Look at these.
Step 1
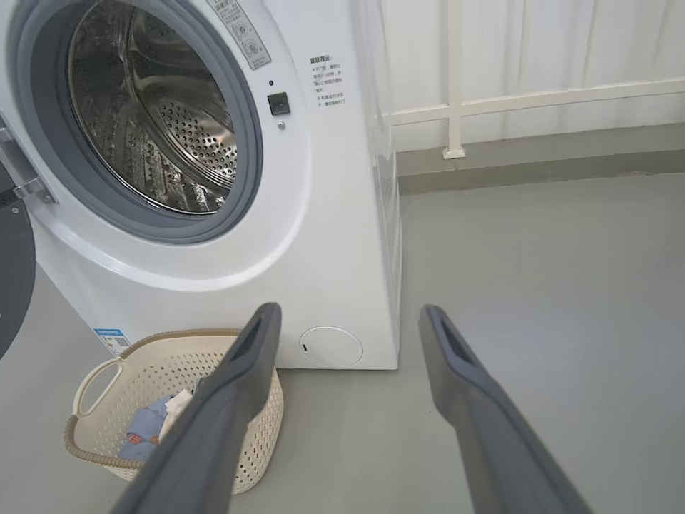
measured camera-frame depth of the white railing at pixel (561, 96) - 99 cm
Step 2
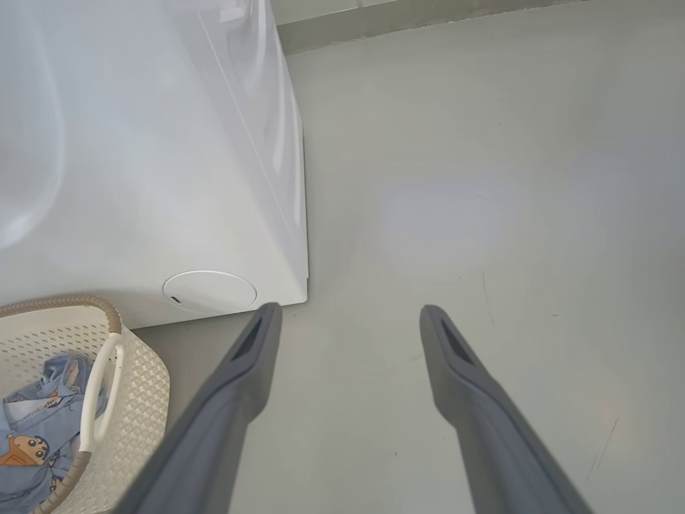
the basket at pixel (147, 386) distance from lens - 37 cm
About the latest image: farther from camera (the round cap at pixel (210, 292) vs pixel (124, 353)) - the round cap at pixel (210, 292)
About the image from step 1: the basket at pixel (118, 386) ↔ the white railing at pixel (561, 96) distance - 126 cm
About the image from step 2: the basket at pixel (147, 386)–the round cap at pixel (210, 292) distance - 12 cm
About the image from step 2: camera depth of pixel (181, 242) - 32 cm
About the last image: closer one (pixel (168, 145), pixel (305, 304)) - pixel (168, 145)
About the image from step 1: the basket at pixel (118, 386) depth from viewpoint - 53 cm
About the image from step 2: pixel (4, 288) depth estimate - 35 cm
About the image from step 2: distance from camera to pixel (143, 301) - 40 cm
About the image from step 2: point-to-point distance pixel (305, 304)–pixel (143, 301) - 19 cm
